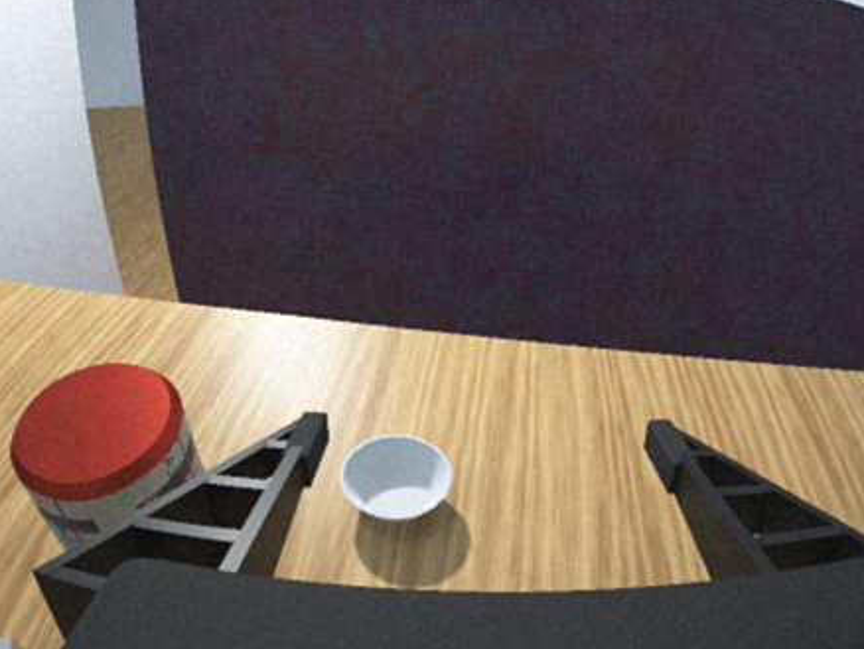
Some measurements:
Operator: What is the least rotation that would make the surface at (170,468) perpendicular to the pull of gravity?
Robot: 90°
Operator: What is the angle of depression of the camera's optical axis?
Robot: 35°
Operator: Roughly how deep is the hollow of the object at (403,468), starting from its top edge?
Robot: 0.016 m
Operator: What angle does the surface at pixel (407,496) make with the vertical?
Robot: 90°
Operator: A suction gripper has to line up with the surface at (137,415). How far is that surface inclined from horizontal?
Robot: 0°
